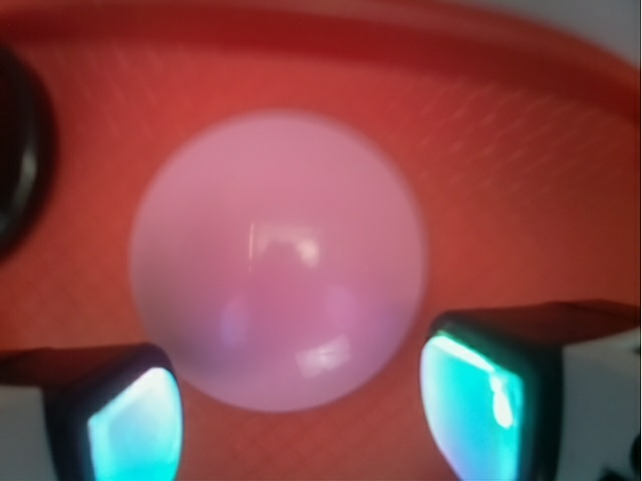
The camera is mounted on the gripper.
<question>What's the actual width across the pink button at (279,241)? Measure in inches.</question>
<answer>4.0 in wide.</answer>
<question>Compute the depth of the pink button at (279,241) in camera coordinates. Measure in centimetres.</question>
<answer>Estimated at 10.9 cm.</answer>
